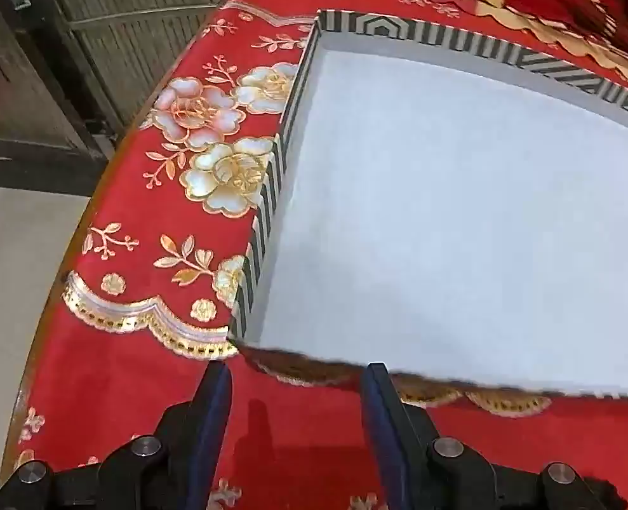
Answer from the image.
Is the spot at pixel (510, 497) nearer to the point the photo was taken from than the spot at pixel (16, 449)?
Yes
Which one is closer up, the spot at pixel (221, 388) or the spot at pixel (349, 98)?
Out of the spot at pixel (221, 388) and the spot at pixel (349, 98), closest to the camera is the spot at pixel (221, 388).
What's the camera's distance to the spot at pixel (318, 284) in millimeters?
The distance between the camera and the spot at pixel (318, 284) comes out to 186 mm.
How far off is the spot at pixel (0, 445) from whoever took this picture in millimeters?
The estimated depth of the spot at pixel (0, 445) from the camera is 832 mm.
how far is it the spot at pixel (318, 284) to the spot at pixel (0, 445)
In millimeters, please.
The real-world distance between the spot at pixel (318, 284) and the spot at pixel (0, 445) is approximately 1319 mm.
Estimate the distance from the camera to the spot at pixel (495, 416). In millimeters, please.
The distance between the lens and the spot at pixel (495, 416) is 158 mm.
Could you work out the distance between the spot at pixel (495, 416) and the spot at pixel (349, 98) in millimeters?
The 3D distance between the spot at pixel (495, 416) and the spot at pixel (349, 98) comes to 202 mm.
